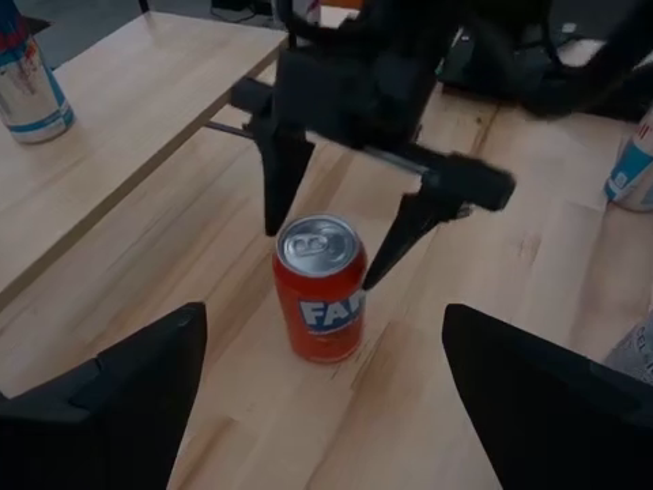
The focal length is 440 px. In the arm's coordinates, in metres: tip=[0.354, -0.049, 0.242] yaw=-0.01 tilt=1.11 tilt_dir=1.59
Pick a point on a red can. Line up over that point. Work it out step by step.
Red can: pixel (320, 259)
Going straight down, the gripper lands: below the image
Gap right in the image ≈ 0.003 m
Gap up in the image ≈ 0.128 m
Image right, in the arm's axes = (cos(yaw), sin(yaw)) = (cos(-0.01), sin(-0.01)) = (1.000, -0.010)
Image up, in the arm's axes = (-sin(yaw), cos(yaw)) = (0.010, 1.000)
Move = gap right × image right + gap up × image up = 0.003 × (1.000, -0.010) + 0.128 × (0.010, 1.000) = (0.004, 0.128) m
Goal = tip + move = (0.354, -0.049) + (0.004, 0.128) = (0.358, 0.079) m
Distance to move = √(0.004² + 0.128²) = 0.128 m
Lined up before moving (within 0.02 m)? 0.128 ≥ 0.02, so no
